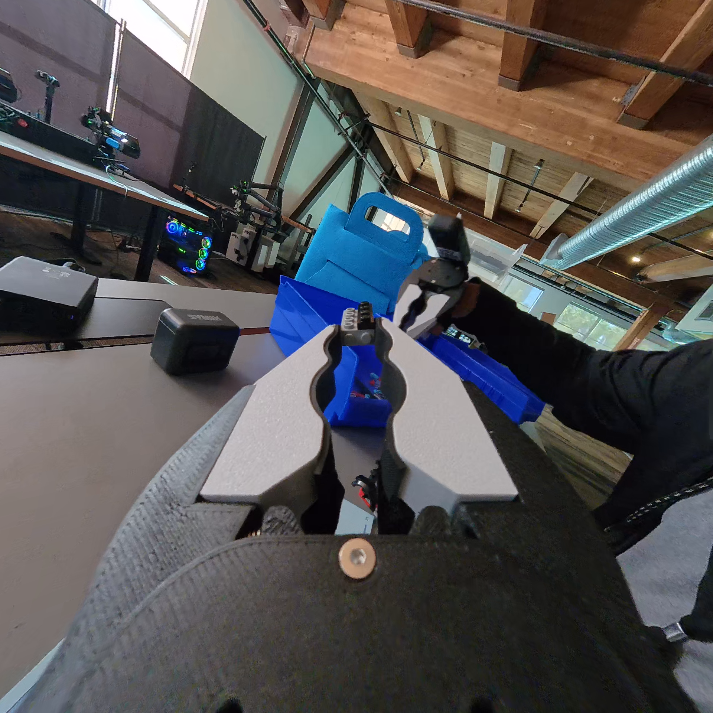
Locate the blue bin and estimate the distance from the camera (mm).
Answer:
[305, 320], 436 mm

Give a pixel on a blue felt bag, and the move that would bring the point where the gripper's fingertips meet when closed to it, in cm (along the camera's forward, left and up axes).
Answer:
[366,251], offset (54.5, -2.4, 22.9)

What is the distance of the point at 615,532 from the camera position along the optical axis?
35.6cm

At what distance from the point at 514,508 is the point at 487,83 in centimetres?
458.8

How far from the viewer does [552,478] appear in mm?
67

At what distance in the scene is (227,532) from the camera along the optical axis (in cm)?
5.8

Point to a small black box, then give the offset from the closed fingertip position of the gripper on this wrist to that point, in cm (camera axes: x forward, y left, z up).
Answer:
(192, 341), offset (15.8, 17.0, -0.1)

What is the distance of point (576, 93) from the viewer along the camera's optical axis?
9.846ft

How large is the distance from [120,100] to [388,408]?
4.148 meters

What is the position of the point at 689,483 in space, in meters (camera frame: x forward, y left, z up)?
(0.303, -0.337, -0.128)

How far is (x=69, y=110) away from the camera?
2554 millimetres

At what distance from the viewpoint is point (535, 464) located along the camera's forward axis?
7.0cm

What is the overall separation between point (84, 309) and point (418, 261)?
58.1cm

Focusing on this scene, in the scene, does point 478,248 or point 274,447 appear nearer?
point 274,447

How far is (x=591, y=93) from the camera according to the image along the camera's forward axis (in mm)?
2960

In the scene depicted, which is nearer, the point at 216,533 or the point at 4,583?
the point at 216,533

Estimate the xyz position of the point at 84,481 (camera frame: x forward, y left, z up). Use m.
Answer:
(0.189, 0.172, -0.079)

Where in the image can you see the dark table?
(96, 405)

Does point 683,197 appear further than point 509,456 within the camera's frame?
Yes

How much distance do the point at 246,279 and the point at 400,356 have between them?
4.380 meters

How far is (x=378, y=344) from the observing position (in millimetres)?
130
